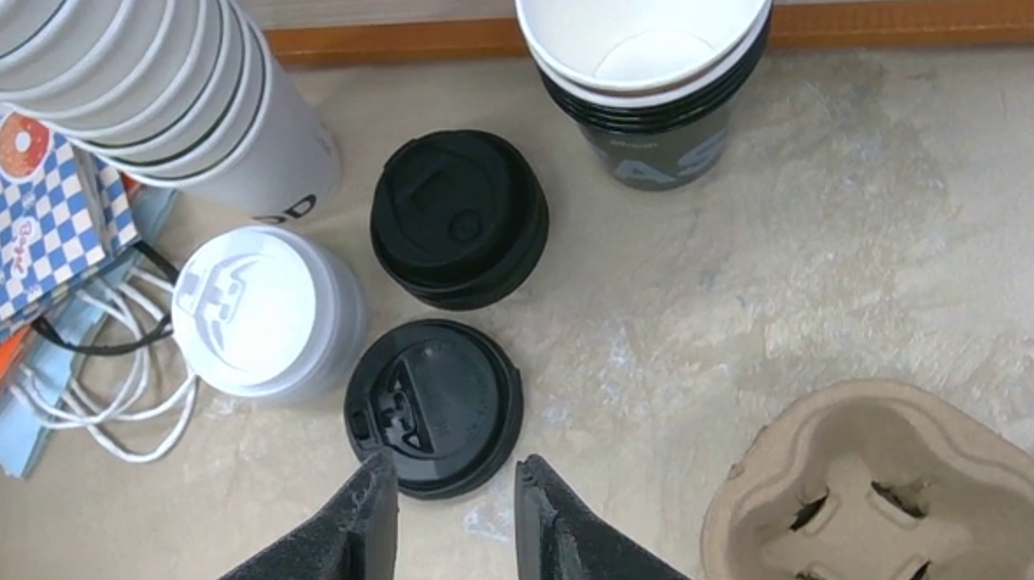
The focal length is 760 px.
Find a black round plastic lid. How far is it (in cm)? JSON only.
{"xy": [461, 204], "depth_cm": 36.5}
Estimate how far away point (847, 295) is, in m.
0.34
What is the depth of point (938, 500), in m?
0.28
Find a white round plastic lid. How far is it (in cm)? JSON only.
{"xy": [244, 305], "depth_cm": 38.4}
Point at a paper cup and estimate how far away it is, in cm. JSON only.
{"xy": [2, 28], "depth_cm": 24.5}
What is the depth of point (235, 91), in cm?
32.0
